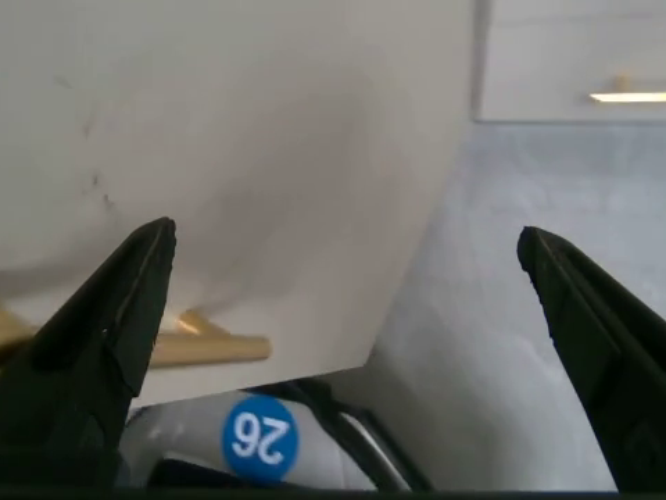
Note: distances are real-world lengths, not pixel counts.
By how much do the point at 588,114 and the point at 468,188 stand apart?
212 mm

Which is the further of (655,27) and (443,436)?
(443,436)

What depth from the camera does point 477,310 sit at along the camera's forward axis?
718 mm

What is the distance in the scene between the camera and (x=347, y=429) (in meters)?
0.488

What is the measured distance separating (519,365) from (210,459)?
17.92 inches

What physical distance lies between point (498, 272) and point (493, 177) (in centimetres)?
16.1

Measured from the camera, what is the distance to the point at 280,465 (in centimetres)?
50.4

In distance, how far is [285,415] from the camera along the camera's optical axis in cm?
51.2

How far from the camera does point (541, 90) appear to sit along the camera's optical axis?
567 millimetres

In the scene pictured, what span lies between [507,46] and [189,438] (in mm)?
575

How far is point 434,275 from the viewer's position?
29.53 inches

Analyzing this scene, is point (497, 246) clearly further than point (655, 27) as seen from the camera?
Yes

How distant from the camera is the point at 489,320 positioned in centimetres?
71.0

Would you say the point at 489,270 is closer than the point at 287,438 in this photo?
No

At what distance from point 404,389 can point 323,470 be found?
267 mm

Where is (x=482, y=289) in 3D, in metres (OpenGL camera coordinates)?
(0.234, -0.062, -0.723)

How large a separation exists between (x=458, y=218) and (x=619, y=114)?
26.3 cm

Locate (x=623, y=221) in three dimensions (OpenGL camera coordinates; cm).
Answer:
(43.3, 4.3, -69.0)

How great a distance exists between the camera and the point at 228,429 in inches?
20.71

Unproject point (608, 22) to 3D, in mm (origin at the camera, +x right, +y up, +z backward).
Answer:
(264, 218, -441)

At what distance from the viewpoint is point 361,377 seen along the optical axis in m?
0.755
